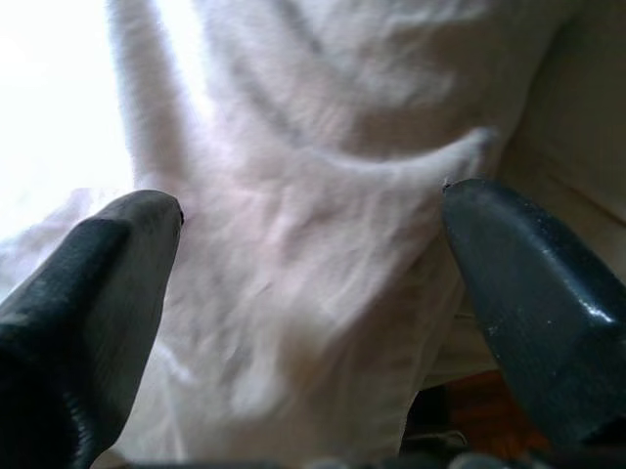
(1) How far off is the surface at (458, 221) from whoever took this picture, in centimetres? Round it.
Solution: Maybe 9 centimetres.
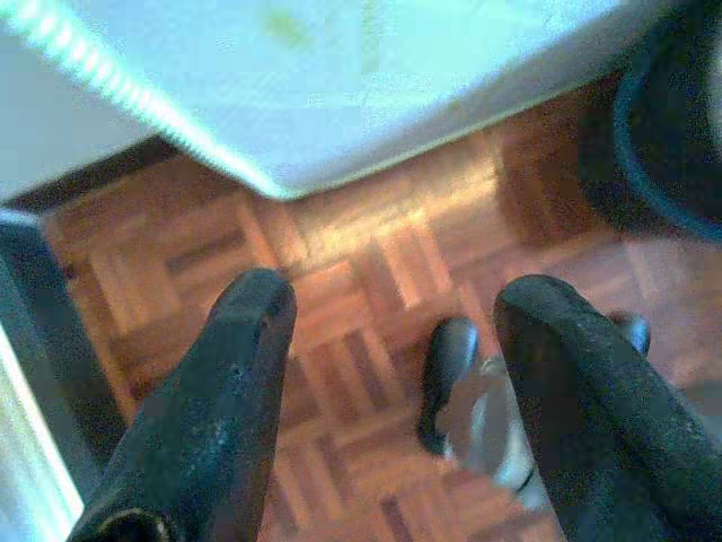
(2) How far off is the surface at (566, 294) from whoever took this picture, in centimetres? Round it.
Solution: Maybe 9 centimetres.
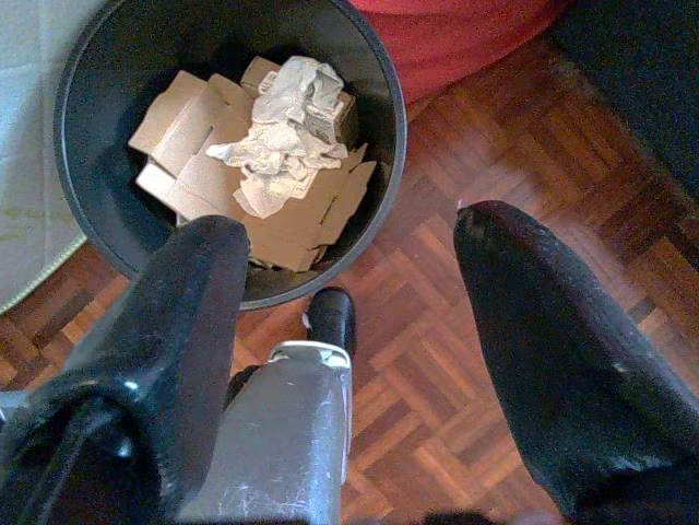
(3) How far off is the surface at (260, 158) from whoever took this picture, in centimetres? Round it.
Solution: Maybe 49 centimetres.
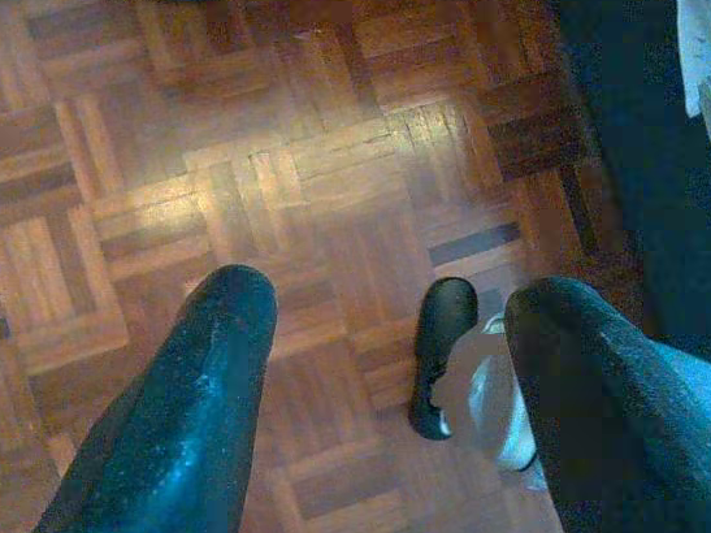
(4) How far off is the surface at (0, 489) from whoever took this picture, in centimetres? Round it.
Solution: Maybe 62 centimetres.
